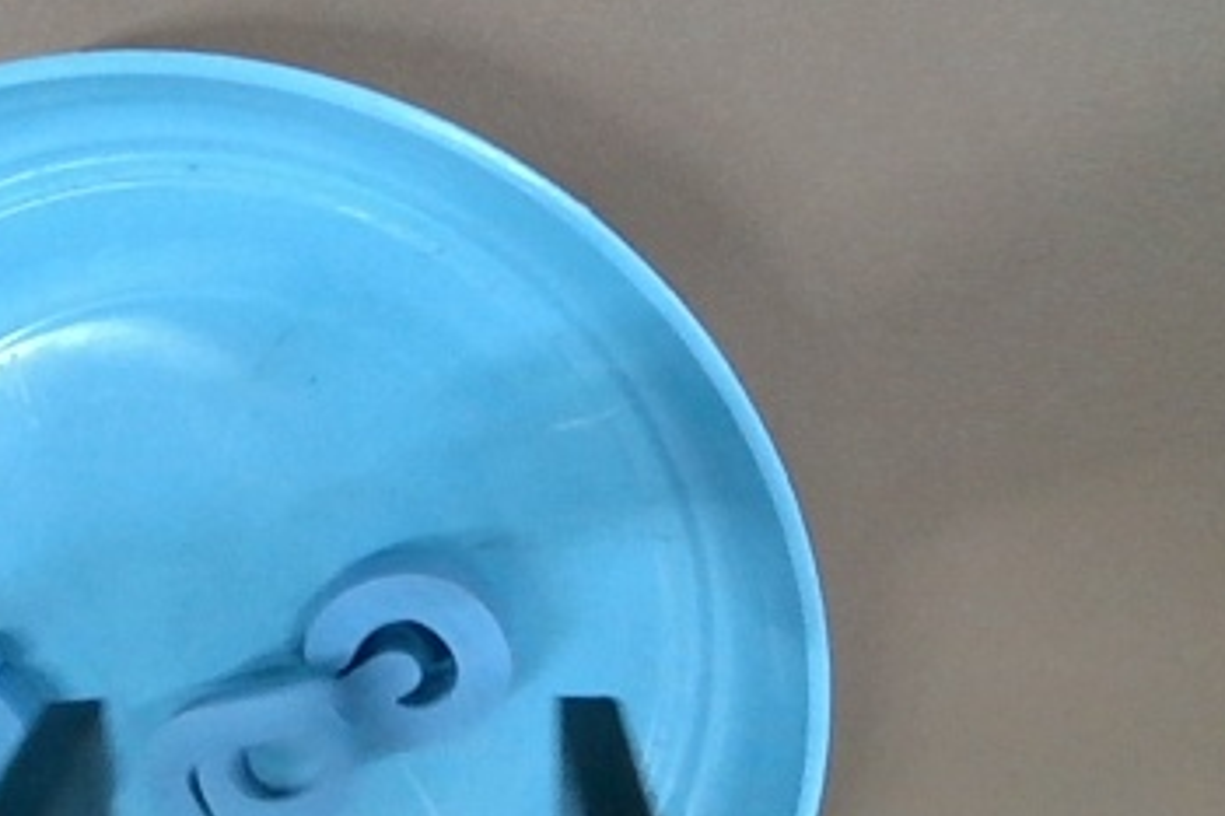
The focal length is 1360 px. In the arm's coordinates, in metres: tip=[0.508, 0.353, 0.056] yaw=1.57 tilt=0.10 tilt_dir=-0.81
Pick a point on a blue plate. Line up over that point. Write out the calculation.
Blue plate: at (85, 351)
Spot straight below the gripper: (369, 583)
Offset right in the image ≈ -0.044 m
Offset up in the image ≈ 0.038 m
Image right, in the arm's axes = (cos(yaw), sin(yaw)) = (cos(1.57), sin(1.57)) = (0.001, 1.000)
Image up, in the arm's axes = (-sin(yaw), cos(yaw)) = (-1.000, 0.001)
Move = offset right · image right + offset up · image up = -0.044 · (0.001, 1.000) + 0.038 · (-1.000, 0.001) = (-0.038, -0.044) m
Target = tip + move = (0.508, 0.353) + (-0.038, -0.044) = (0.470, 0.309) m
Distance to move = √((-0.038)² + (-0.044)²) = 0.058 m
Lined up already (within 0.02 m)? 0.058 ≥ 0.02, so no
